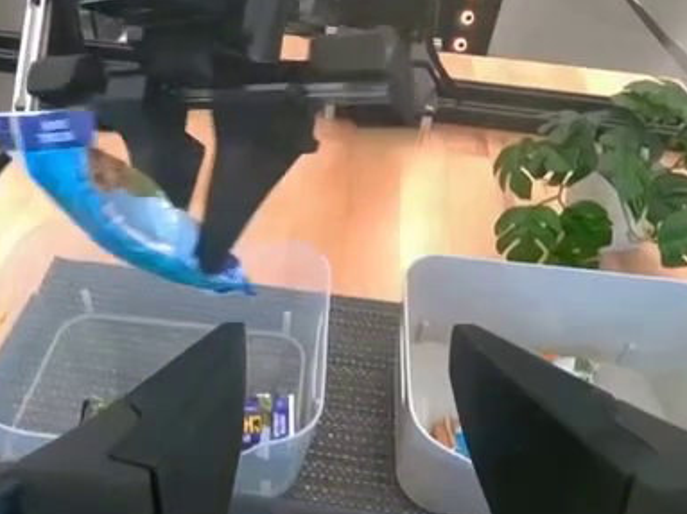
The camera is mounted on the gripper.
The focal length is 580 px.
Check: pixel (571, 196) nearer than 8 inches to camera? (yes/no)
no
Depth reading at pixel (458, 22) in inches?
96.8
What depth would a depth sensor at the camera report for pixel (368, 162) in inches?
23.1
the depth at pixel (345, 251) in inches?
19.2
What's the range from the camera to pixel (63, 335) in inches?
15.4
Depth reading at pixel (298, 133) in inches?
10.3
Could you tell me how far apart pixel (458, 22) and pixel (571, 196) really are in inches?
87.3
